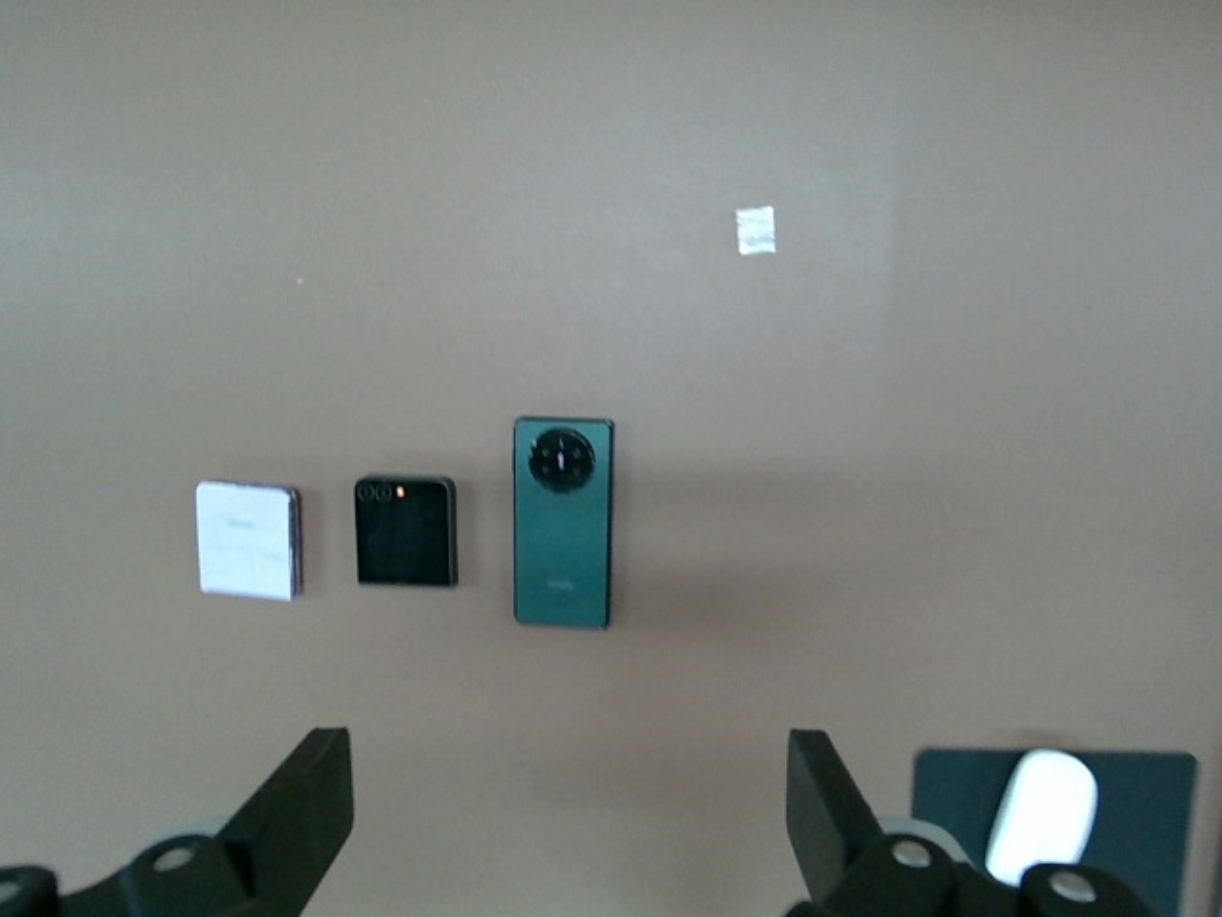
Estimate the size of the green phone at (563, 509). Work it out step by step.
Physical size ≈ 15.5 cm
Edges: (563, 419), (563, 625)
Size in pixels = 625 − 419 = 206 px
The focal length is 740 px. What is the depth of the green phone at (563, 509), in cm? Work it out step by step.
Distance = focal length × physical size ÷ size in pixels = 740 × 15.5 ÷ 206 = 55.7 cm
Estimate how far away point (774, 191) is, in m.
0.50
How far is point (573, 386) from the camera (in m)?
0.53
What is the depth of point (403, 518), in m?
0.54
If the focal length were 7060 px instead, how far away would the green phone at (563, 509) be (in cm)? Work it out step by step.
Distance = focal length × physical size ÷ size in pixels = 7060 × 15.5 ÷ 206 = 531.2 cm
